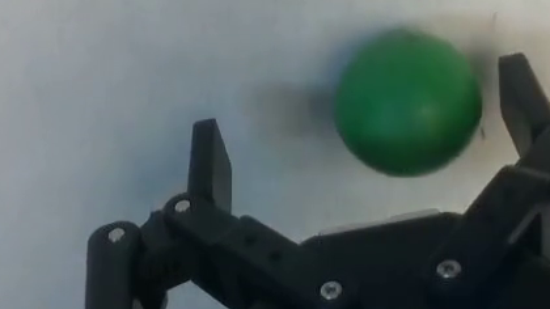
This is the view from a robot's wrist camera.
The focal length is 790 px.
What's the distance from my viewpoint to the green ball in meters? It's about 0.222 m away.
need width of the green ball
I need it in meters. About 0.042 m.
